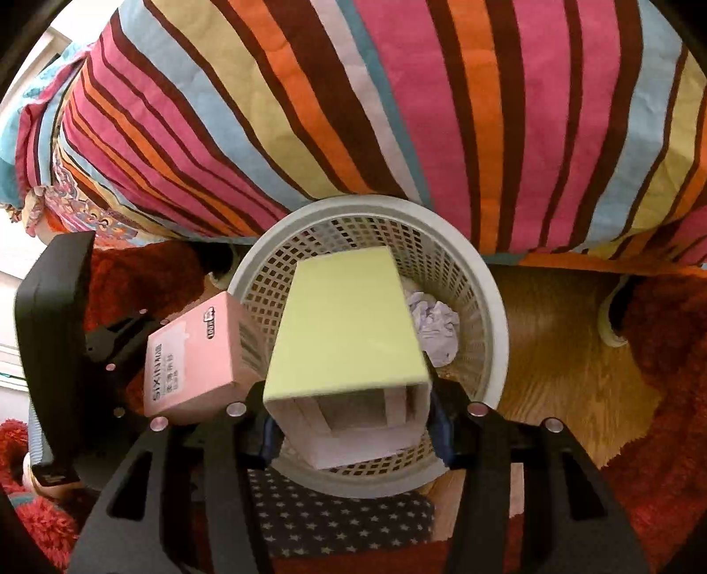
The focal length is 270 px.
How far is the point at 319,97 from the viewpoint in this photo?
12.2cm

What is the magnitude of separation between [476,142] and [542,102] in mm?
49

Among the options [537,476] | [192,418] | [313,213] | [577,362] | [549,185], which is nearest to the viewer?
[537,476]

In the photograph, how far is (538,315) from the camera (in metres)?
0.34

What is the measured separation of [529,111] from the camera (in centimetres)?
9.4

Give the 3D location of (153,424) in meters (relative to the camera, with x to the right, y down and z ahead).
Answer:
(-0.066, 0.043, 0.061)

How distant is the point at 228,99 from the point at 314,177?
91 millimetres

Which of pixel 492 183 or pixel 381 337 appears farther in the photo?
pixel 492 183

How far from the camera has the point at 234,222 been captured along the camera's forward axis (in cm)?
29.8

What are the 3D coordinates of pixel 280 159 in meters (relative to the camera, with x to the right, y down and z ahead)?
(-0.057, -0.096, 0.177)

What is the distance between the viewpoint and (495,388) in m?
0.15

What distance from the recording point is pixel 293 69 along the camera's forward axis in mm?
105

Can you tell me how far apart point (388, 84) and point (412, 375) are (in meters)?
0.13

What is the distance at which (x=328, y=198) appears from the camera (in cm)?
22.3

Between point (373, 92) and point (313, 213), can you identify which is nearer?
point (373, 92)

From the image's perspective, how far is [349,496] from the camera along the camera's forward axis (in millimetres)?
170

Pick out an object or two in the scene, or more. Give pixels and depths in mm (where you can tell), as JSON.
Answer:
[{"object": "dark star-patterned cloth", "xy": [336, 521], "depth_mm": 177}, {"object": "green carton", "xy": [349, 322], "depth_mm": 91}, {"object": "red shaggy rug", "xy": [654, 375]}, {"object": "striped bedspread", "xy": [398, 110], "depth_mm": 121}, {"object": "pink box", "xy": [195, 353], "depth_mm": 122}]

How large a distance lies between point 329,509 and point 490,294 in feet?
0.78
